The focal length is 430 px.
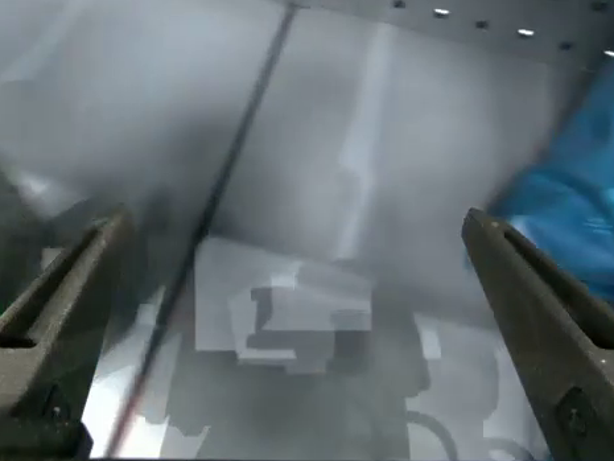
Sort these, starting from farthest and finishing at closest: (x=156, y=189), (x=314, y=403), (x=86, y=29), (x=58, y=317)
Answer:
1. (x=86, y=29)
2. (x=156, y=189)
3. (x=314, y=403)
4. (x=58, y=317)

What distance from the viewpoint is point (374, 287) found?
187 mm

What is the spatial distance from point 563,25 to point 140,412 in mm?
292

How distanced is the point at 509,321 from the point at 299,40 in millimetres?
217

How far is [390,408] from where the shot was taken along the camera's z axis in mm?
162

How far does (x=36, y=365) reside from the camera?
68mm

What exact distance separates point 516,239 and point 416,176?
4.65 inches

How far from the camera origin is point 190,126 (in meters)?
0.220

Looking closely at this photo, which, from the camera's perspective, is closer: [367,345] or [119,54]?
[367,345]

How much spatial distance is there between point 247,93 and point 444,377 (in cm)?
17.2

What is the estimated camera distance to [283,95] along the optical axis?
23.9cm

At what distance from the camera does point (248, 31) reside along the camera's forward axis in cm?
26.3

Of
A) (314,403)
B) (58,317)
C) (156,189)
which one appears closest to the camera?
(58,317)

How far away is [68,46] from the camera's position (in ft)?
0.797

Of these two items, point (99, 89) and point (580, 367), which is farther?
point (99, 89)

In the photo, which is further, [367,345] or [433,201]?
[433,201]

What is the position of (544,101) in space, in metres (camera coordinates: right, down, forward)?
(0.136, -0.074, 0.258)

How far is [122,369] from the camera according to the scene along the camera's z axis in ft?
0.512

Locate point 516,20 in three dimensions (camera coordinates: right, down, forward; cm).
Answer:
(12.0, -12.0, 25.6)

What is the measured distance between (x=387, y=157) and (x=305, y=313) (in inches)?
3.77

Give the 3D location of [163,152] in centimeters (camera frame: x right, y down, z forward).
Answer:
(-7.2, -3.9, 21.0)

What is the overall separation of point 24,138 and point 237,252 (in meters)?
0.129

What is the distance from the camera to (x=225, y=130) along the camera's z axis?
22.1 centimetres
